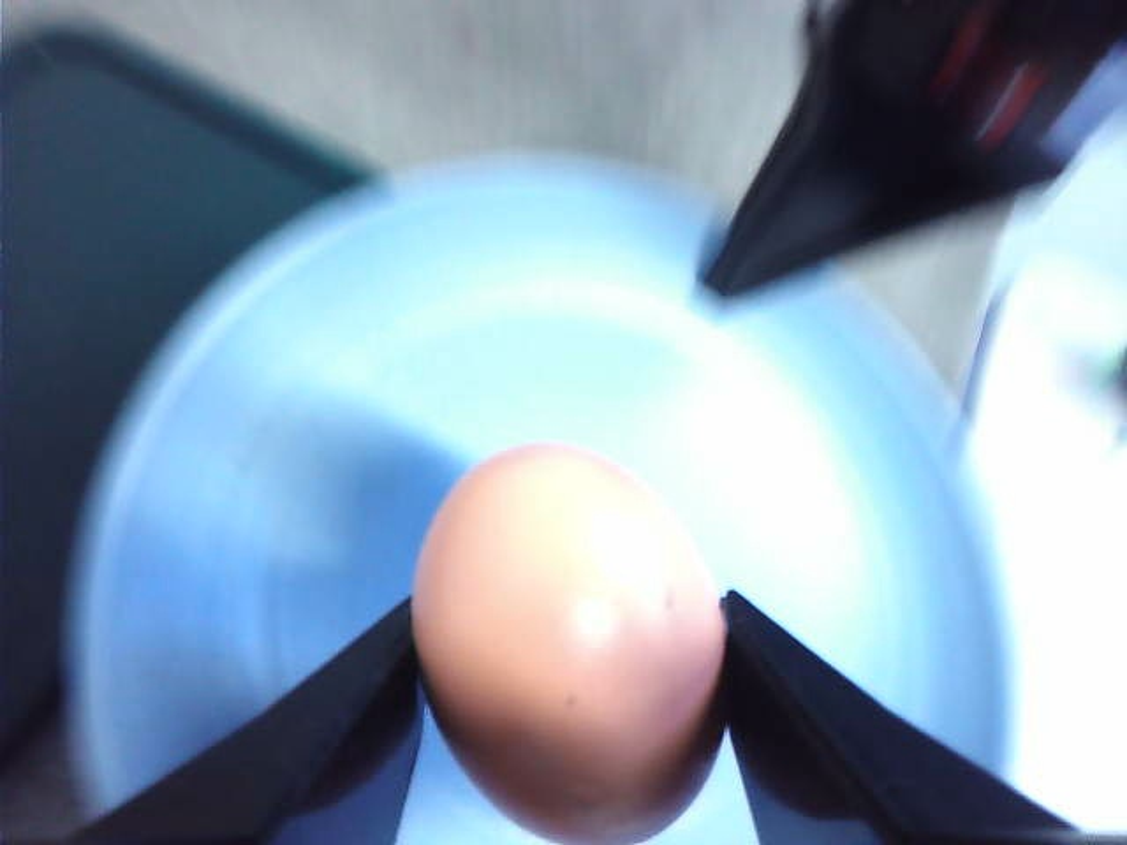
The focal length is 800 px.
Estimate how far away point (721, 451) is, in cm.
24.1
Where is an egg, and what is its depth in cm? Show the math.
Location: (569, 624)
Edge pixels: (416, 643), (722, 643)
Apparent size = 722 - 416 = 306 px
Actual size ≈ 4.1 cm
Depth = focal length · actual size / apparent size = 800 · 4.1 / 306 = 10.7 cm
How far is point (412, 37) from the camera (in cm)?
33.2
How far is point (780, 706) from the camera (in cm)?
9.4
